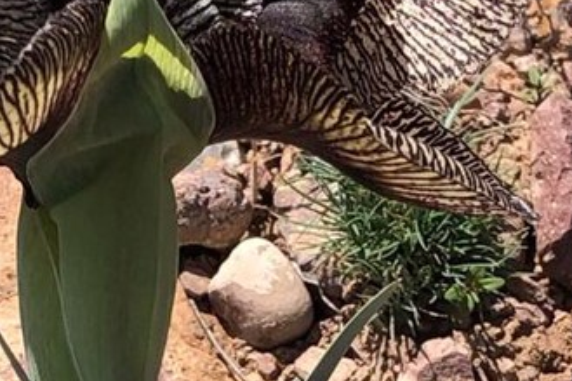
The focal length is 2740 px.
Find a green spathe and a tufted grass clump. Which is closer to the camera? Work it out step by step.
Green spathe: pixel (113, 251), depth: about 45.9 cm
Tufted grass clump: pixel (409, 249), depth: about 65.9 cm
Depths: 45.9 < 65.9
Closer: green spathe
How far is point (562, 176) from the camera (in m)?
0.665
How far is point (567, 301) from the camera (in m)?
0.667
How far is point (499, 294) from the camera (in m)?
0.664
